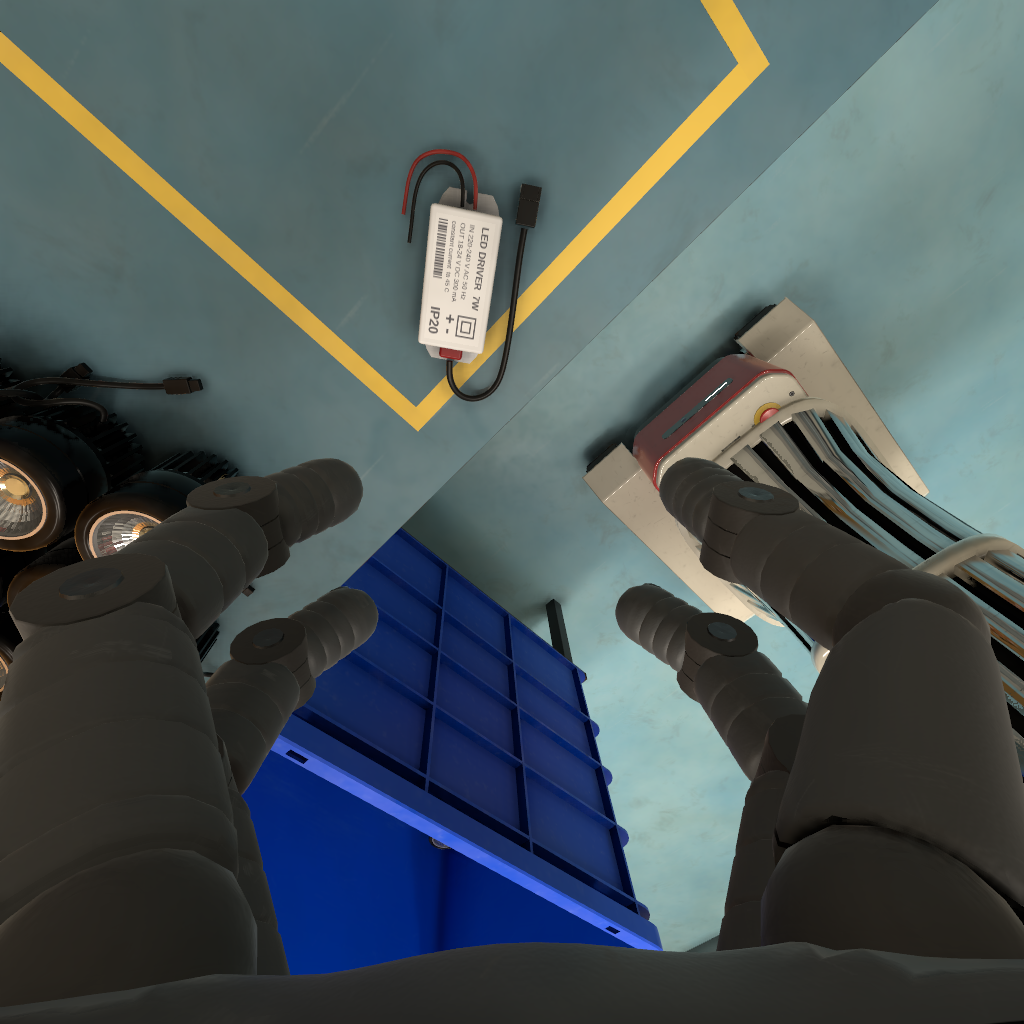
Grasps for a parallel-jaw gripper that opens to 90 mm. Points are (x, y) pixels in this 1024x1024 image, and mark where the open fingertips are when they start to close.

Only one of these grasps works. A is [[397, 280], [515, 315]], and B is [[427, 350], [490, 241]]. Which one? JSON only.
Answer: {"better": "A", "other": "finger_hits_object"}

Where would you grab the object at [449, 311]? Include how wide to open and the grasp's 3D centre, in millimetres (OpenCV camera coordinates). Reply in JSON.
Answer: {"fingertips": [[404, 270], [514, 290]], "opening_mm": 56, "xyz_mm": [-26, -117, 264]}

